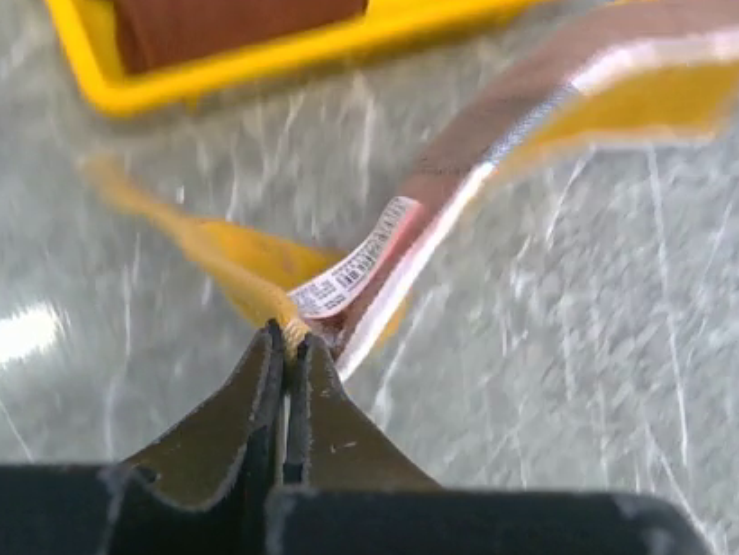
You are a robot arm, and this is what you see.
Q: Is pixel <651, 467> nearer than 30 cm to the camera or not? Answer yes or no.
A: No.
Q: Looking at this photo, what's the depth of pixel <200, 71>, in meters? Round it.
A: 0.37
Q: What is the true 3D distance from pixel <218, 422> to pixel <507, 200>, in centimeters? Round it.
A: 45
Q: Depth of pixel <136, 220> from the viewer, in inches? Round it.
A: 16
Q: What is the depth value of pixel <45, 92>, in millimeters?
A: 392
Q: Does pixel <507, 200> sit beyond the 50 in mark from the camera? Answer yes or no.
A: No.
